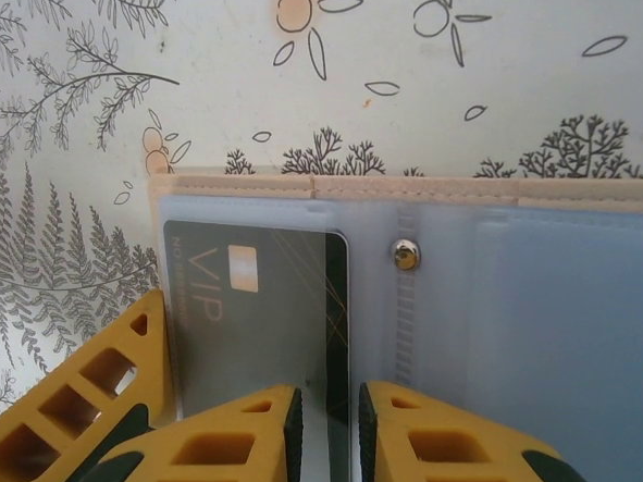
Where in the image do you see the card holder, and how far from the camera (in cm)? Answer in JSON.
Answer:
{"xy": [523, 314], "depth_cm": 7.7}

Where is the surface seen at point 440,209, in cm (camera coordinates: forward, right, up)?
(8.4, 2.3, 0.6)

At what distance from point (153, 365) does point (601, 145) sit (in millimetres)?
108

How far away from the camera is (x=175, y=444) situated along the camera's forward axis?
66 mm

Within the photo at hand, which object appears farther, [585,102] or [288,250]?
[288,250]

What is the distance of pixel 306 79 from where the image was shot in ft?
0.317

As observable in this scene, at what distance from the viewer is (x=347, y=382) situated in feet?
0.335

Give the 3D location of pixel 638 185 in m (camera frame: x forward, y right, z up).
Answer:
(0.067, 0.051, 0.009)

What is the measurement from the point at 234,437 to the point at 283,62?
79mm

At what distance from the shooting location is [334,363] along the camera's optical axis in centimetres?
10.3

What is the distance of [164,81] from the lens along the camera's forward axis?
0.120 m

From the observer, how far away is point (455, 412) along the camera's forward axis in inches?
2.91

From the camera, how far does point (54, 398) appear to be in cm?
9.6

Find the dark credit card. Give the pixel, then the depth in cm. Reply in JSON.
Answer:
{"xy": [258, 314], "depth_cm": 11.0}

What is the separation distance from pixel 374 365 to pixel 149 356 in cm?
5.7

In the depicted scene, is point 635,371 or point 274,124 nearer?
point 635,371

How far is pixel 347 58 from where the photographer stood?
0.296 feet

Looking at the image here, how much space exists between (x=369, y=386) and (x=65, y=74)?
14.0 centimetres

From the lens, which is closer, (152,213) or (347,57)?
(347,57)
